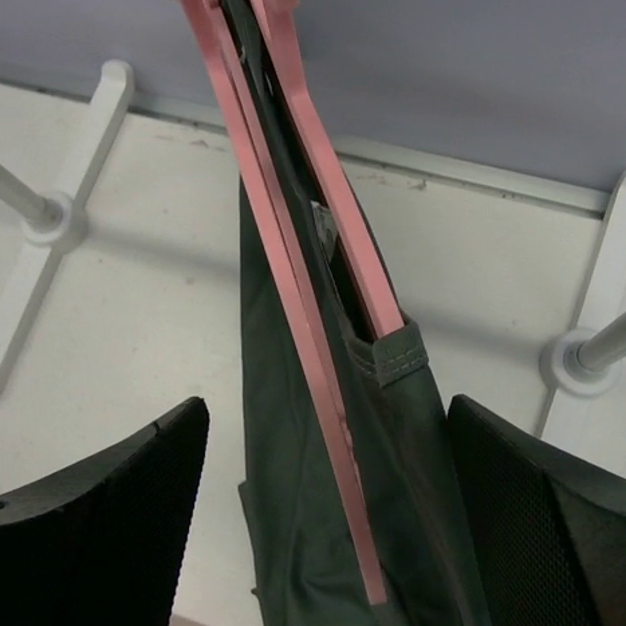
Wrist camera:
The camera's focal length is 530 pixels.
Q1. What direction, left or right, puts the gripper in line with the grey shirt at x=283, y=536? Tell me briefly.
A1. The grey shirt at x=283, y=536 is positioned to the gripper's left.

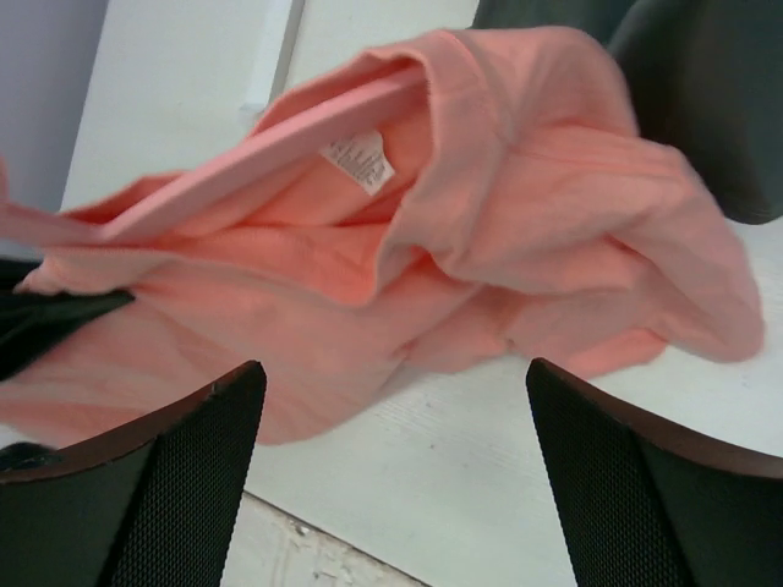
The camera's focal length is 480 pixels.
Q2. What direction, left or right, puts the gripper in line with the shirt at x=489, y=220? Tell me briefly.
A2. The shirt at x=489, y=220 is positioned to the gripper's right.

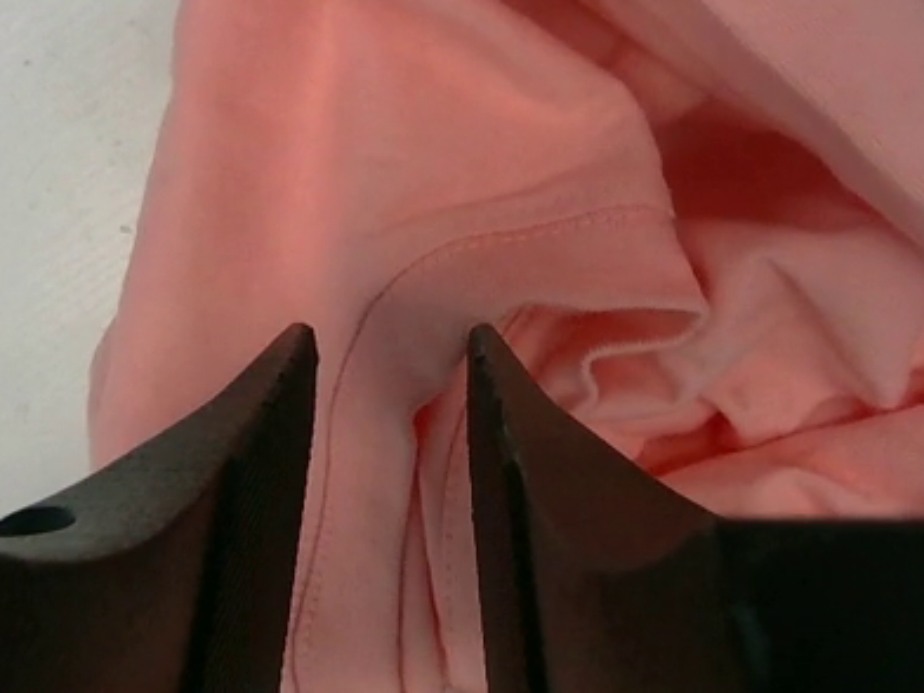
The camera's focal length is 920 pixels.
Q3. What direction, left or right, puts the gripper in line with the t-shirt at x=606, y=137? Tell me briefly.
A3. The t-shirt at x=606, y=137 is positioned to the gripper's right.

